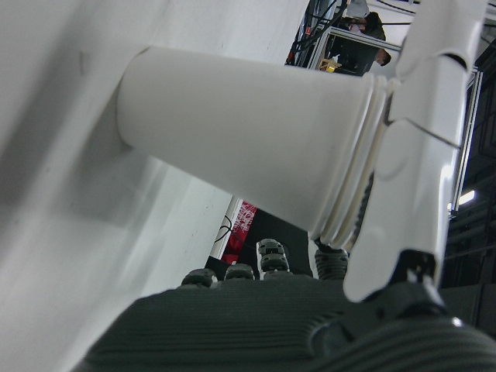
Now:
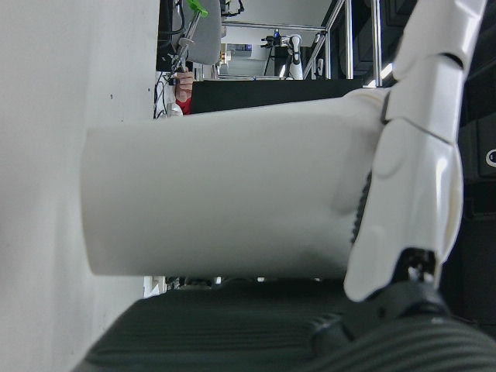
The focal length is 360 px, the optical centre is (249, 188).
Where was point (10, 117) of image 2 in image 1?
[162, 168]
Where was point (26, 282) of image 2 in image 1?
[128, 278]
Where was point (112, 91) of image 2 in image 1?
hidden
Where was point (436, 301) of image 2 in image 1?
on the gripper
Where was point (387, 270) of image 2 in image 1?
on the gripper
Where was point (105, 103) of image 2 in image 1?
hidden
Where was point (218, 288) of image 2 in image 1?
on the gripper
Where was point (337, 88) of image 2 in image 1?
hidden
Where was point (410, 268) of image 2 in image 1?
on the gripper
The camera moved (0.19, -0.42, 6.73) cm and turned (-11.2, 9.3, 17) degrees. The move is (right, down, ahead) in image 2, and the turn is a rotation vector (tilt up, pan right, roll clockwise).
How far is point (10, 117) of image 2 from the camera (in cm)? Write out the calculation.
In image 1: (162, 168)
Lens distortion: small
Without the rotation = (162, 168) rotated by (11.2, -9.3, -17) degrees = (82, 131)
Parallax in x = 82 - 10 = 72 px
Pixels from centre = 82 - 249 = -167 px
Depth = (focal length * move right - pixels from centre * move ahead) / parallax = (360 * 0.19 - (-167) * 6.73) / 72 = (68.4 - (-1123.91)) / 72 = 1192.31 / 72 = 16.6 cm
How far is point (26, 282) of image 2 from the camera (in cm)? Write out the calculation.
In image 1: (128, 278)
Lens distortion: small
Without the rotation = (128, 278) rotated by (11.2, -9.3, -17) degrees = (89, 251)
Parallax in x = 89 - 26 = 63 px
Pixels from centre = 89 - 249 = -160 px
Depth = (focal length * move right - pixels from centre * move ahead) / parallax = (360 * 0.19 - (-160) * 6.73) / 63 = (68.4 - (-1076.8)) / 63 = 1145.2 / 63 = 18.2 cm
